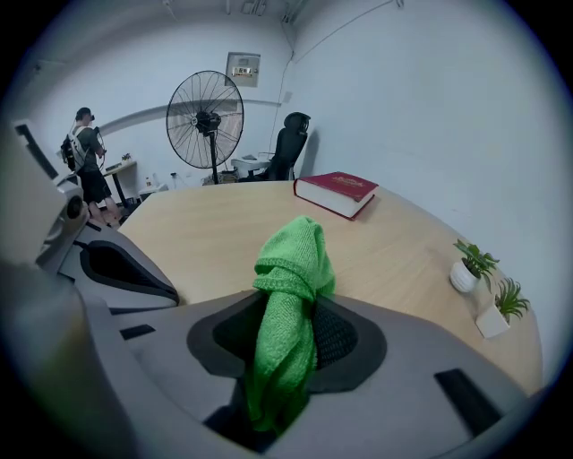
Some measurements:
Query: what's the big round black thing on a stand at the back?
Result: It's a large pedestal fan.
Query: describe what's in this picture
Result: A gripper holds a bunched green cloth in front of a light wooden table with a red book and two small potted plants, with a large fan, an office chair and a person in the background.
Query: Give the depth of the green cloth at column 292, row 296 relative to the camera. [centimeters] Digits only.
Result: 7.7
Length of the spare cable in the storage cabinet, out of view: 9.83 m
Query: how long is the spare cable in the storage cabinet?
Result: The spare cable is 9.83 m long.
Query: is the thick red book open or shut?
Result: The red book is shut.
